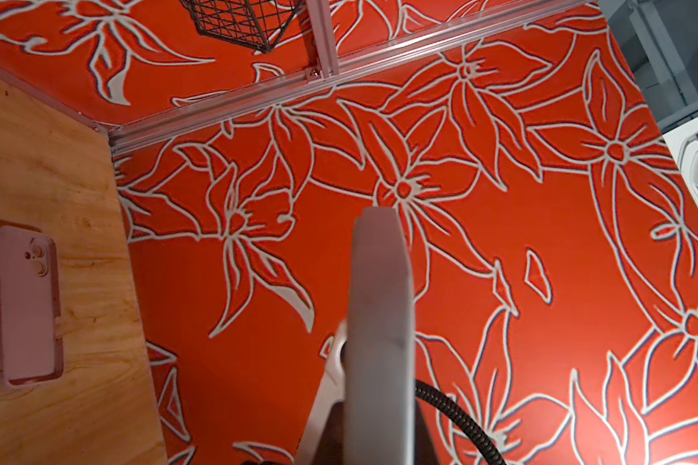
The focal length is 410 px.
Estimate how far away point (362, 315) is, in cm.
6.5
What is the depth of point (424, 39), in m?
0.762
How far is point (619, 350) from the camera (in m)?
0.671
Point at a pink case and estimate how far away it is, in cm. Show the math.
Pixel: (22, 266)
Opposite edges: (22, 227), (29, 384)
Size in pixels = √((29 - 22)² + (384 - 227)²) = 157 px
Physical size ≈ 15.1 cm
Depth = focal length · physical size / size in pixels = 410 · 15.1 / 157 = 39.4 cm
